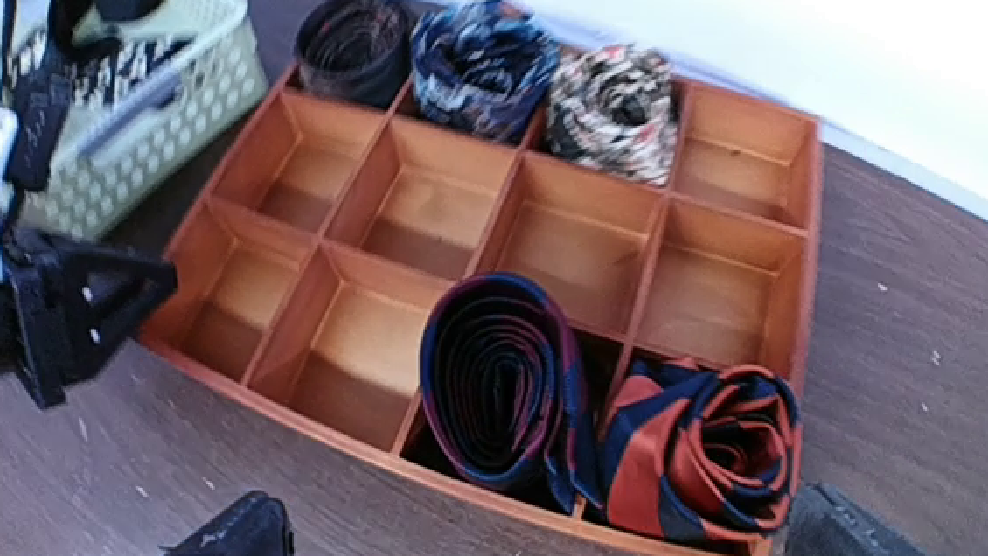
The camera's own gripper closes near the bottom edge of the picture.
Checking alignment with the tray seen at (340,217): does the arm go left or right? The tray seen at (340,217)? left.
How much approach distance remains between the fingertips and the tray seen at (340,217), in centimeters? About 21.9 cm.
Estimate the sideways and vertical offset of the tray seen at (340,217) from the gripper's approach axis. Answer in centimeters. It's 10.3 cm to the left and 3.6 cm down.
